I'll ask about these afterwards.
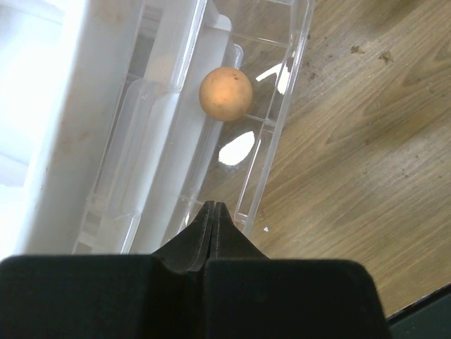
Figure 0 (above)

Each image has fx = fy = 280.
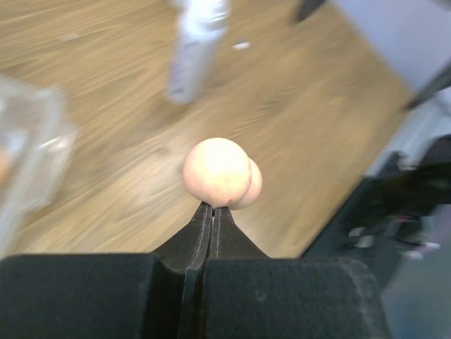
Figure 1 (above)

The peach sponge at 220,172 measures 1.6 inches across.
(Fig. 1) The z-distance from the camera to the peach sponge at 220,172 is 5.1 inches.
